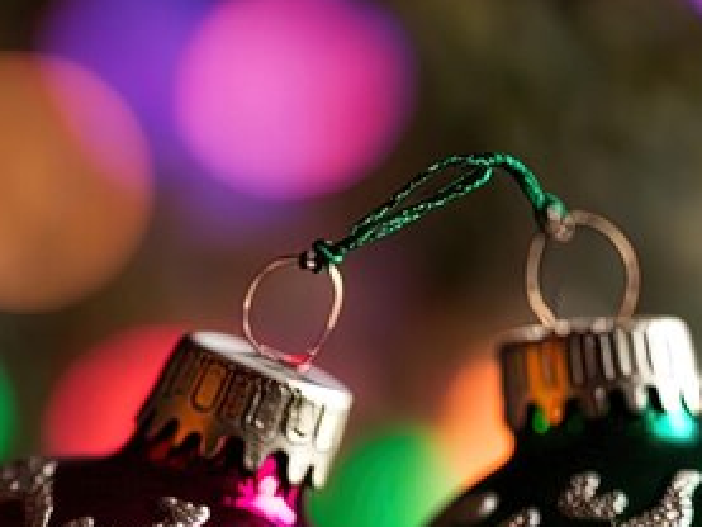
Question: I'm curious how wide the loop on ornament cap at x=566, y=234 is.
Answer: Around 0.012 metres, I'd say.

Question: How much does the ribbed metal cap at x=247, y=406 measure along its longest side?
Answer: I'd put the ribbed metal cap at x=247, y=406 at 0.020 metres.

Question: what depth is the loop on ornament cap at x=566, y=234 at
Answer: It's 0.267 metres away.

